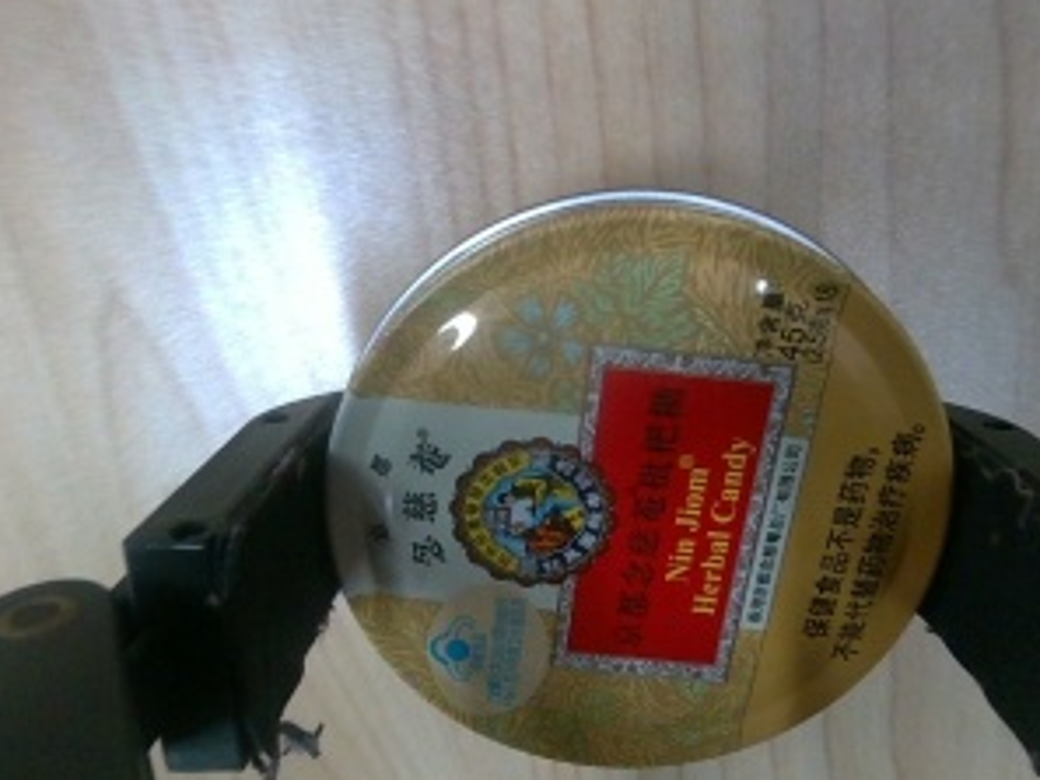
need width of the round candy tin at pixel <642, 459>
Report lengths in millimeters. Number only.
65
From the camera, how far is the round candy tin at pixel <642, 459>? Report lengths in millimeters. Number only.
78
